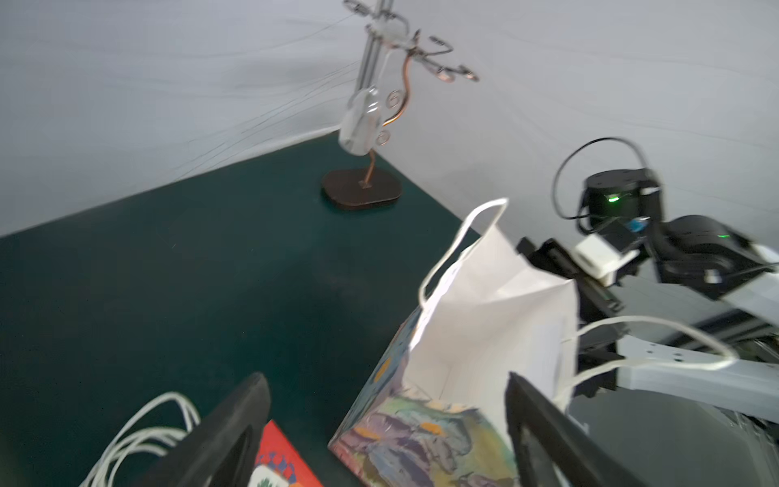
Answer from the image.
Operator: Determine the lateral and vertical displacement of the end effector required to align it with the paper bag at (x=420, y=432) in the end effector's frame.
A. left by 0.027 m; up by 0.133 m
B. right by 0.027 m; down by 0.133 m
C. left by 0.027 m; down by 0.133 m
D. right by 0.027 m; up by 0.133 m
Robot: B
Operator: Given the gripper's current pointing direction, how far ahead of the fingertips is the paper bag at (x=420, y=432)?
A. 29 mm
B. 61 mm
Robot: B
